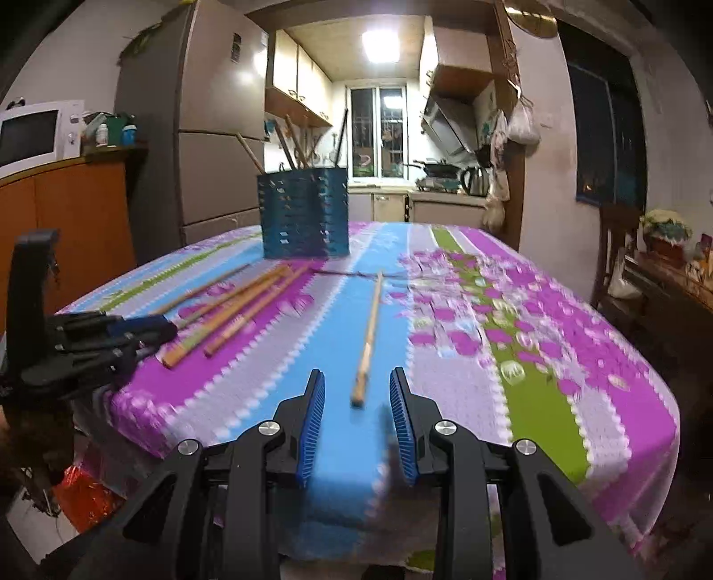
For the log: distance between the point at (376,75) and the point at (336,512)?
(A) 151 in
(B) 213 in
(A) 151 in
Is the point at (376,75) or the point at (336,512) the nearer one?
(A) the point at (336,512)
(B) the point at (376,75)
(A) the point at (336,512)
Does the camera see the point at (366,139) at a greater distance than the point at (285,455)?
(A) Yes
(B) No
(A) Yes
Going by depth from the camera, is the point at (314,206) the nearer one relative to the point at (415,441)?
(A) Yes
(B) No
(B) No
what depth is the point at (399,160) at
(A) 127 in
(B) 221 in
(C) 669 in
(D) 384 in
(A) 127 in
